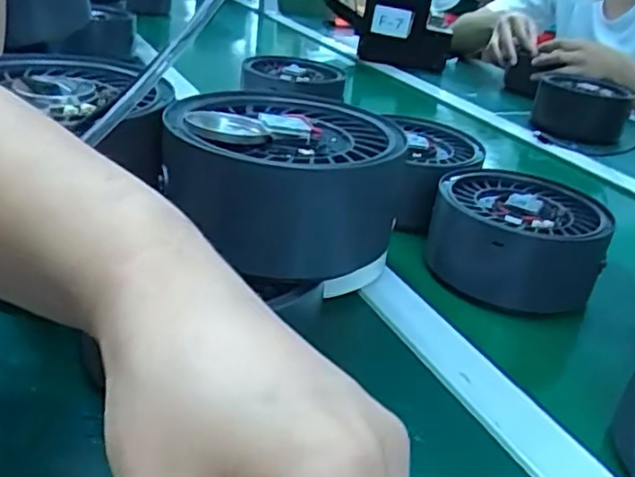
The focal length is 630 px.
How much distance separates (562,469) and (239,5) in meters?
1.716

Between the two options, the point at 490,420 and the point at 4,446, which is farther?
the point at 490,420

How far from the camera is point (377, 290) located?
1.590ft

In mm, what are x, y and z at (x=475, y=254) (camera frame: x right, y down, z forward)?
(128, 13, 511)

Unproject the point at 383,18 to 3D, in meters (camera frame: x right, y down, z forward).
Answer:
(0.138, -0.457, 1.308)

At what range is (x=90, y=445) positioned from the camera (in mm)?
322

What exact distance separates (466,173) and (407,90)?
2.220 feet

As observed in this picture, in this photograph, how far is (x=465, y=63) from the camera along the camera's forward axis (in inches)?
57.26

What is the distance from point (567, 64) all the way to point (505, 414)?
0.958 meters

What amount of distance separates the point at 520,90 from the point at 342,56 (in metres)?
0.409

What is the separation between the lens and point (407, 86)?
1206mm

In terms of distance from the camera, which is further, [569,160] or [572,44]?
[572,44]

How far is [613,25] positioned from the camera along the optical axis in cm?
137.8

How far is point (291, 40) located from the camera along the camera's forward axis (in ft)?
5.706

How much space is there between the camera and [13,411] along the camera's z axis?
0.333m

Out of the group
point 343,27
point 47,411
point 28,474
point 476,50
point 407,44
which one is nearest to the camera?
point 28,474

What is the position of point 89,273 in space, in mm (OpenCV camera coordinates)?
(-65, 10, 180)

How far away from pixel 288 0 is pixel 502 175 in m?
1.561

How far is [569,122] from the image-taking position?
1.027 meters

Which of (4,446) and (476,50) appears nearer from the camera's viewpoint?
(4,446)

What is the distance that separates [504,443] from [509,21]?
1143 millimetres

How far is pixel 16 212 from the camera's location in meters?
0.203

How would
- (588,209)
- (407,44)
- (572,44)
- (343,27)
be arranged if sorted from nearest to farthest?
(588,209)
(572,44)
(407,44)
(343,27)
